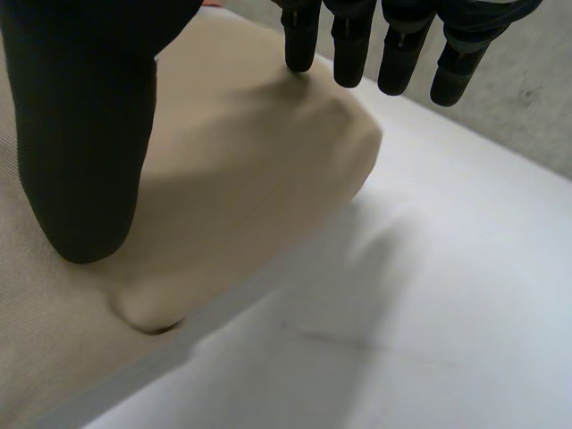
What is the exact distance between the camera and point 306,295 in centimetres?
17.4

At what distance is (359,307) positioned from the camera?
0.178 meters

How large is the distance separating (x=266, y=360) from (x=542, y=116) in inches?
21.53

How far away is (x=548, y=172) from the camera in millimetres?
498

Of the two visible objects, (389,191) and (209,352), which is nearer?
(209,352)

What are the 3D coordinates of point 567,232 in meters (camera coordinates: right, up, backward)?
(0.270, -0.020, -0.331)

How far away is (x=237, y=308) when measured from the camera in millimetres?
157

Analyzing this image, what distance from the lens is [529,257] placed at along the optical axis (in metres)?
0.269

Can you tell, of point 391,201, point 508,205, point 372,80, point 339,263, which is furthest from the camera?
point 372,80

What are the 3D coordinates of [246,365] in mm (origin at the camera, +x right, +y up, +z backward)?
(-14, -60, -138)

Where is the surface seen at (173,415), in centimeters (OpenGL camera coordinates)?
(-3.6, -6.8, -11.7)

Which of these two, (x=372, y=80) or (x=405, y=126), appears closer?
(x=405, y=126)

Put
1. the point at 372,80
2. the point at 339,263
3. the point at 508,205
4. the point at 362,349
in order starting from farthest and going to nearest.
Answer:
the point at 372,80
the point at 508,205
the point at 339,263
the point at 362,349

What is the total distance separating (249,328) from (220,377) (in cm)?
2.5

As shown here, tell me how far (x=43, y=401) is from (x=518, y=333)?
8.83 inches

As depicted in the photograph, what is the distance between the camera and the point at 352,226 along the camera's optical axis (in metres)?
0.231

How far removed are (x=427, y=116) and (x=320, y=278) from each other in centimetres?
43.9

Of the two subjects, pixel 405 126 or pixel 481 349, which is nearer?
pixel 481 349

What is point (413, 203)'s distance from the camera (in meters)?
0.283

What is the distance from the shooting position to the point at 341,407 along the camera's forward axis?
13.5 cm

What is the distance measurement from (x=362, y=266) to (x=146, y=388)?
0.419ft

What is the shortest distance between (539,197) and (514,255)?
17.7cm

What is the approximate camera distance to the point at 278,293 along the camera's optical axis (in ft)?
0.559
